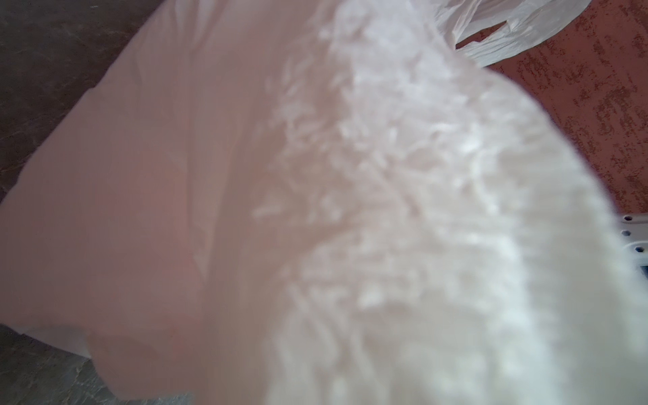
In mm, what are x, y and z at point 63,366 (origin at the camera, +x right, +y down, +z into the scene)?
(-179, 108, 157)

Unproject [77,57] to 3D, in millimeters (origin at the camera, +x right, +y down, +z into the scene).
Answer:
(-226, -123, 209)

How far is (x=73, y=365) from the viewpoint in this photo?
0.522ft

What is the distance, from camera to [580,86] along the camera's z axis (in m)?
0.444

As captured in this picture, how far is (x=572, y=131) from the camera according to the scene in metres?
0.481

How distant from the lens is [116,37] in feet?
0.752

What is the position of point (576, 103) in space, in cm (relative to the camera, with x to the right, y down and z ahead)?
(51.5, -18.4, 45.8)

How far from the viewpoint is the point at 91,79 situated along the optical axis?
0.689ft

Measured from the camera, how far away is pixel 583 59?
1.400ft

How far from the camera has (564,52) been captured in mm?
436

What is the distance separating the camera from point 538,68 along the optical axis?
0.468 m

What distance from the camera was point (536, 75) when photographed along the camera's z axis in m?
0.475
